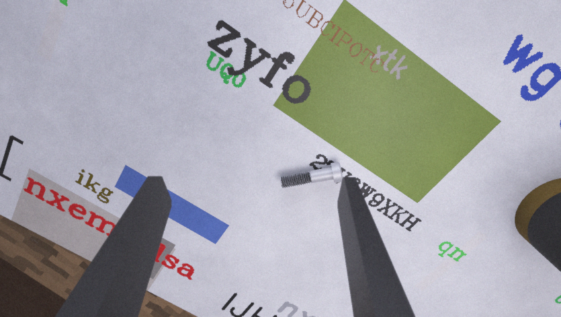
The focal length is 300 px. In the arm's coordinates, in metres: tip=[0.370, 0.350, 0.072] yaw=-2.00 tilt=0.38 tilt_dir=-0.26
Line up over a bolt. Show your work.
Bolt: pixel (313, 176)
Where the gripper would land: (278, 110)
Offset right in the image: about 0.028 m
Offset up in the image: about -0.047 m
Image right, in the arm's axes = (cos(yaw), sin(yaw)) = (cos(-2.00), sin(-2.00)) = (-0.416, -0.909)
Image up, in the arm's axes = (-sin(yaw), cos(yaw)) = (0.909, -0.416)
Move = offset right * image right + offset up * image up = 0.028 * (-0.416, -0.909) + (-0.047) * (0.909, -0.416) = (-0.054, -0.006) m
New position = tip + move = (0.370, 0.350) + (-0.054, -0.006) = (0.316, 0.344) m
Length of the move = sqrt((-0.054)^2 + (-0.006)^2) = 0.054 m
Lined up already (within 0.02 m)? 0.054 >= 0.02, so no
